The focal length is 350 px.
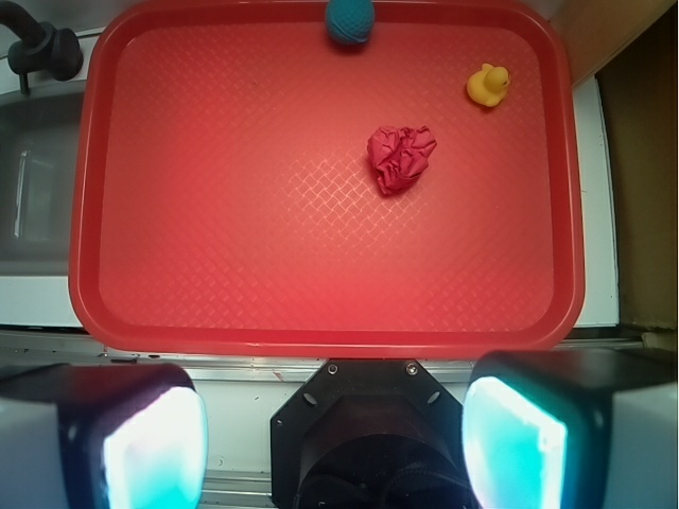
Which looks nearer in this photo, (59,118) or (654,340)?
(654,340)

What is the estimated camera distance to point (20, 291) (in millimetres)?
296

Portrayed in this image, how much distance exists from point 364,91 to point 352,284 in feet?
0.538

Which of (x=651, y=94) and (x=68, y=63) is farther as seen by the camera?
(x=68, y=63)

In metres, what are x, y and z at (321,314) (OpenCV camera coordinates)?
(0.000, 0.044, 0.281)

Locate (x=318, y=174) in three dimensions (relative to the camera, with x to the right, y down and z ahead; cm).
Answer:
(-0.3, -7.1, 29.0)

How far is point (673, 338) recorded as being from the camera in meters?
0.237

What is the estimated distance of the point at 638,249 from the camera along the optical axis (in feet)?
0.864

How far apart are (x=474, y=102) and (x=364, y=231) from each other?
0.147 m

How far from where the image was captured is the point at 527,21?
0.930 ft

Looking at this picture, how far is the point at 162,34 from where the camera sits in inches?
11.96

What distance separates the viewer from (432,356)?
26.4cm

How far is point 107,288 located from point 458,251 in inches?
11.57

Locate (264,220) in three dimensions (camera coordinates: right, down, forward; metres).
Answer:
(-0.048, -0.033, 0.288)

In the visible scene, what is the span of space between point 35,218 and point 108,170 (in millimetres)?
88

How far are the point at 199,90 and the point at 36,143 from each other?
0.170 meters

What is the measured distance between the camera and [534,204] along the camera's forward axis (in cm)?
28.3

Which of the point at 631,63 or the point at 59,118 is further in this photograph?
the point at 59,118

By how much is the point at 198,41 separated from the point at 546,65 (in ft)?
1.009

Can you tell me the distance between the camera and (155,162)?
0.296 metres

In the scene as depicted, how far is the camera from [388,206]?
0.939 ft
